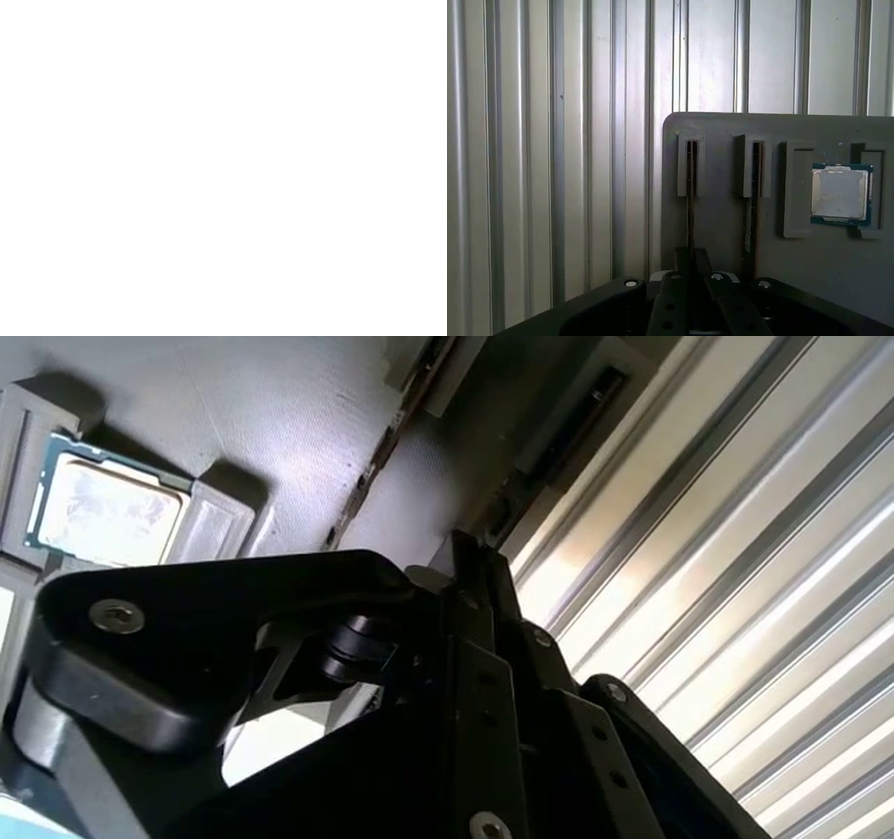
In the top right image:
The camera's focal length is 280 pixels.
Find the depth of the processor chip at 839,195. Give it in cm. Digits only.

16.3

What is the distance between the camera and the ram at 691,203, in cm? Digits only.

16.8

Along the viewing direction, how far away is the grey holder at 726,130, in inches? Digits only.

6.6

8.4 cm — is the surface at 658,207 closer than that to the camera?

no

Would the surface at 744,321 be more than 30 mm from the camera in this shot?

yes

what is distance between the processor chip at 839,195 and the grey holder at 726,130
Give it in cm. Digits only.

7.7

